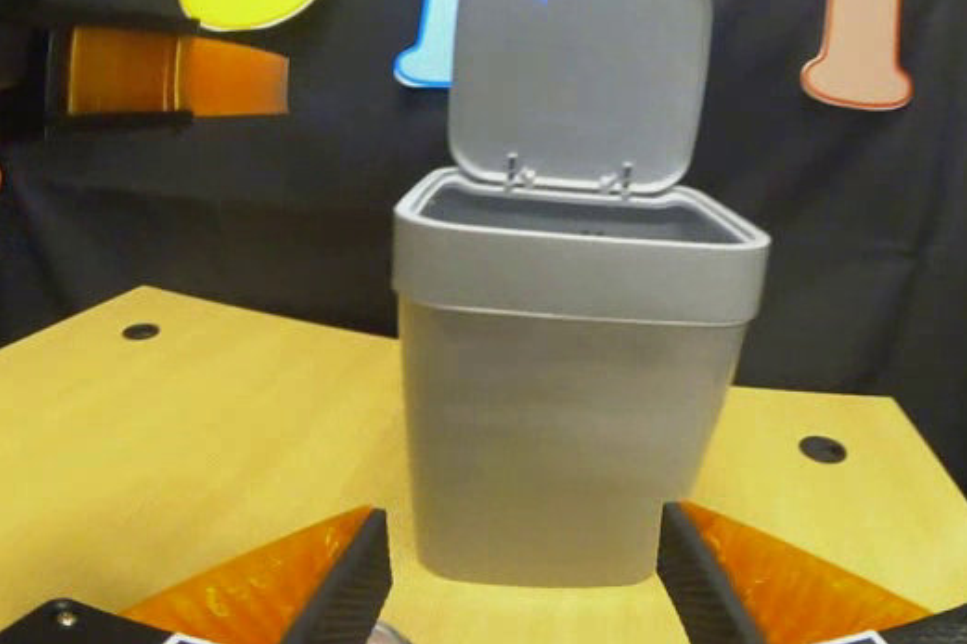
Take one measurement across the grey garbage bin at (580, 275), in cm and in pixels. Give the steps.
Physical size ≈ 17.9 cm
Opposite edges: (394, 270), (763, 270)
Size in the image = 763 − 394 = 369 px
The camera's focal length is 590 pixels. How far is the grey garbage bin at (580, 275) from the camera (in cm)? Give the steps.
Distance = focal length × physical size ÷ size in the image = 590 × 17.9 ÷ 369 = 28.6 cm
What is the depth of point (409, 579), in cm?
35.6
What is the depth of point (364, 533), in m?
0.13
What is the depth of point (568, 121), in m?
0.44
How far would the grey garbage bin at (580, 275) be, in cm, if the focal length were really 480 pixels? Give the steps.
Distance = focal length × physical size ÷ size in the image = 480 × 17.9 ÷ 369 = 23.3 cm
